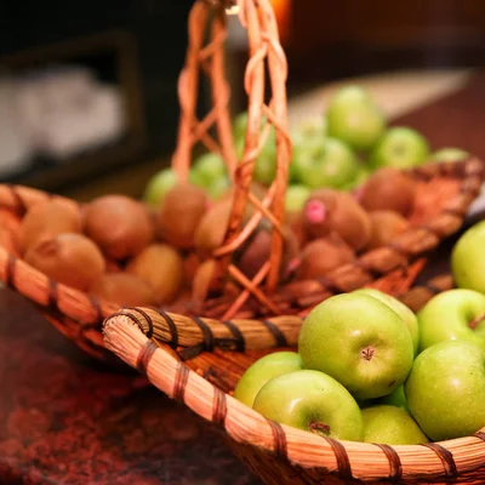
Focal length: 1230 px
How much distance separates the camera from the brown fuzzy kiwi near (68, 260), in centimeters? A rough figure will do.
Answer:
95 cm.
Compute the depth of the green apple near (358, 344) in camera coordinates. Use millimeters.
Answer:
775 mm.
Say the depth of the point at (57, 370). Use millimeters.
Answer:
972 mm.
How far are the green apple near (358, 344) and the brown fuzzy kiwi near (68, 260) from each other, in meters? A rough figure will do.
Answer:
0.28 m.
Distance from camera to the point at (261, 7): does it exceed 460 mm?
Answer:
Yes.
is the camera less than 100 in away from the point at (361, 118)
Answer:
Yes.
